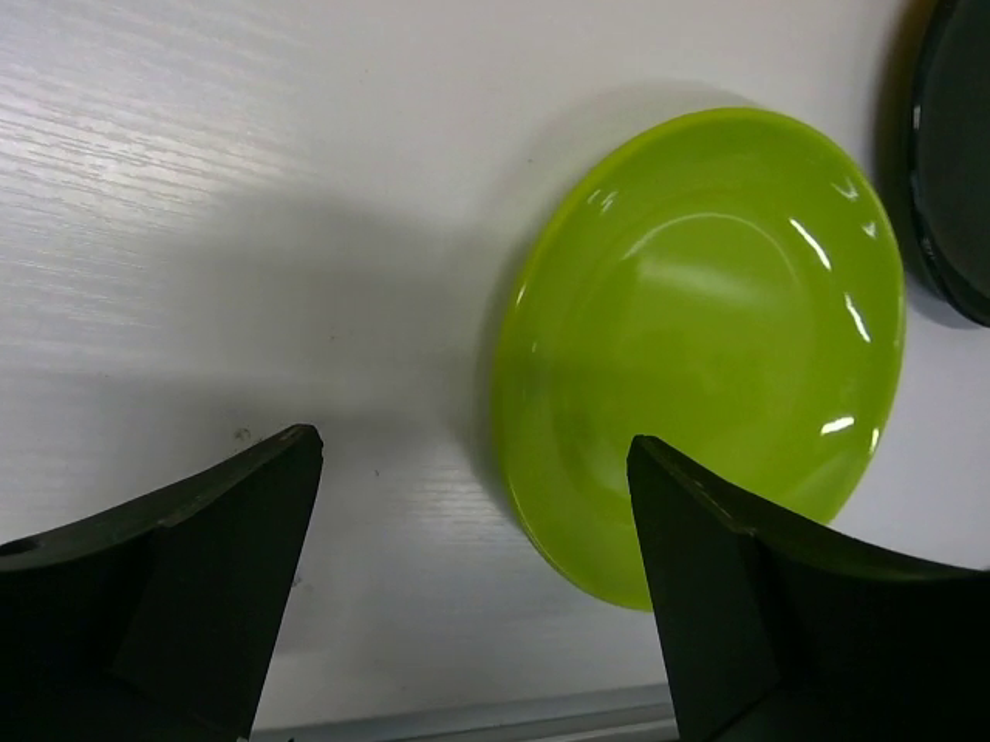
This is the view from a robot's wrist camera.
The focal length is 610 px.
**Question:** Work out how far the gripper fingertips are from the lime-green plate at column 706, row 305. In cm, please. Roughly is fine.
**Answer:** 9

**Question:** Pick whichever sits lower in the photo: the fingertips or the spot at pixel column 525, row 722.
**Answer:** the spot at pixel column 525, row 722

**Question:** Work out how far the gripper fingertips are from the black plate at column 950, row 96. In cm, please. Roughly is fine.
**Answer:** 21

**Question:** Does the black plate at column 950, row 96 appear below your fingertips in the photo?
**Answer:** no

